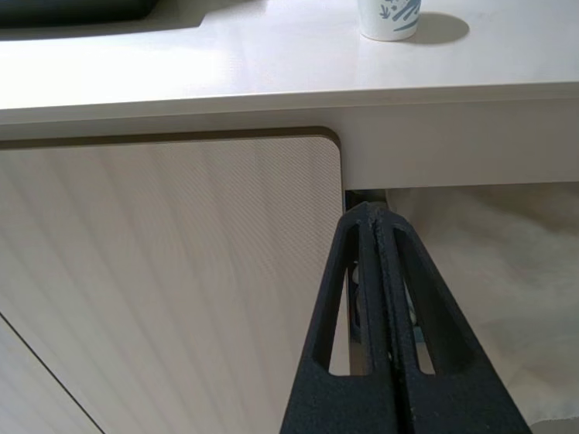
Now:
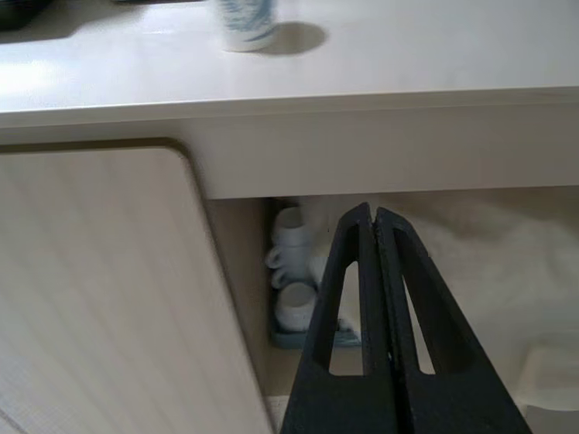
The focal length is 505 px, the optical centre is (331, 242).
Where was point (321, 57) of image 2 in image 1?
[468, 47]
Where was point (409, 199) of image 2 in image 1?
[496, 193]
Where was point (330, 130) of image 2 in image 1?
[489, 119]
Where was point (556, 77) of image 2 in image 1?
out of view
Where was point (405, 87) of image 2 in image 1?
[572, 75]
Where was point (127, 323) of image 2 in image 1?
[235, 317]
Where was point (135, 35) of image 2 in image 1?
[263, 25]
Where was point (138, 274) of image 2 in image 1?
[260, 266]
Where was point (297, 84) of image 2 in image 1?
[459, 72]
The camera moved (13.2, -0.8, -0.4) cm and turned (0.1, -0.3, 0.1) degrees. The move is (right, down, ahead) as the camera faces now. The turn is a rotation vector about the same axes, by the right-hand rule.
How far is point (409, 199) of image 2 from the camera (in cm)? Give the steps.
Same point in image 1: (496, 193)
Lens distortion: small
With the camera's turn undone = (496, 193) rotated by (-0.1, 0.3, -0.1) degrees = (499, 194)
Parallax in x = 499 - 409 = 90 px
Pixels from centre = 499 - 331 = 168 px
Depth = (focal length * move right - pixels from centre * move ahead) / parallax = (505 * 13.2 - 168 * (-0.4)) / 90 = (6666 - (-67.2)) / 90 = 6733.2 / 90 = 74.8 cm
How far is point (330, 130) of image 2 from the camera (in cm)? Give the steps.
Same point in image 1: (489, 119)
Lens distortion: small
With the camera's turn undone = (489, 119) rotated by (-0.1, 0.3, -0.1) degrees = (492, 119)
Parallax in x = 492 - 330 = 162 px
Pixels from centre = 492 - 331 = 161 px
Depth = (focal length * move right - pixels from centre * move ahead) / parallax = (505 * 13.2 - 161 * (-0.4)) / 162 = (6666 - (-64.4)) / 162 = 6730.4 / 162 = 41.5 cm
